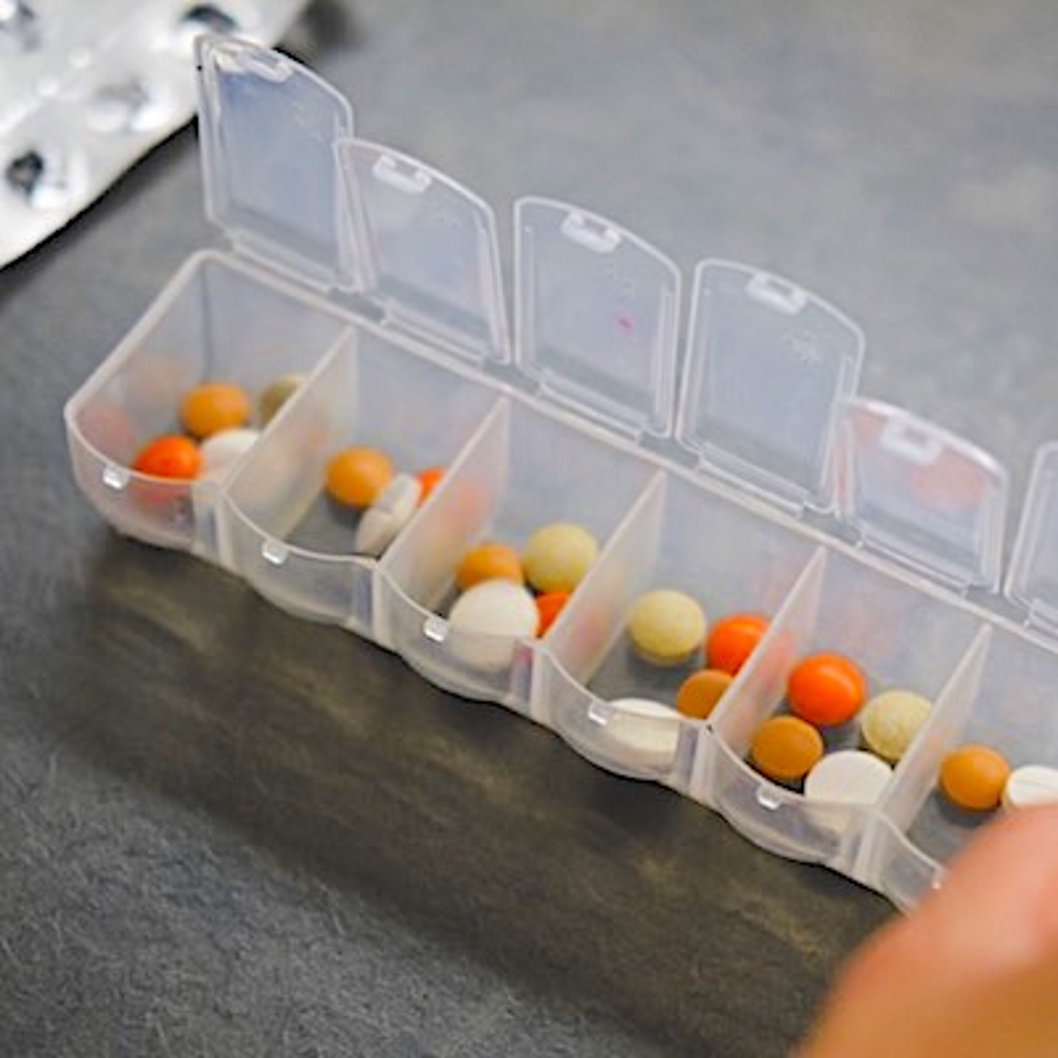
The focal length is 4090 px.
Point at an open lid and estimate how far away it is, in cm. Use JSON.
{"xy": [765, 382], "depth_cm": 42.6}
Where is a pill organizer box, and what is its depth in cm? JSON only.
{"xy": [681, 493], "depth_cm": 43.5}
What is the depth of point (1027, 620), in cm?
42.9
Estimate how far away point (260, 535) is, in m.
0.427
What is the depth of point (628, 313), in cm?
42.7
